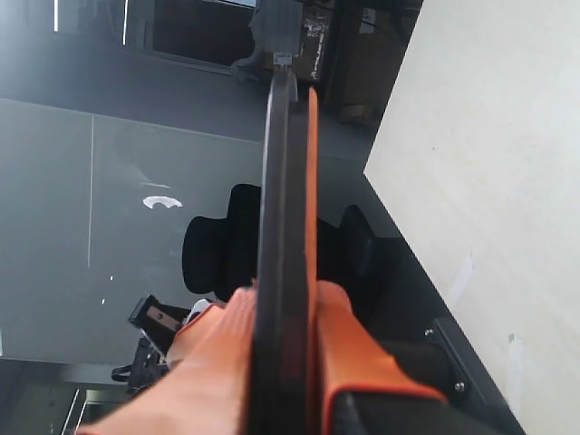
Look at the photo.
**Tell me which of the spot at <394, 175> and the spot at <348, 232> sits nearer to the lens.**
The spot at <394, 175>

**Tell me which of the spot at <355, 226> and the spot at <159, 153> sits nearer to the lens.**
The spot at <355, 226>

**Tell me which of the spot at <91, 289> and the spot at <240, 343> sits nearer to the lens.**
The spot at <240, 343>

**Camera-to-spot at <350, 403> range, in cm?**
7 centimeters

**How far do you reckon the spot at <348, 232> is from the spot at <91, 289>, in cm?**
108 centimeters

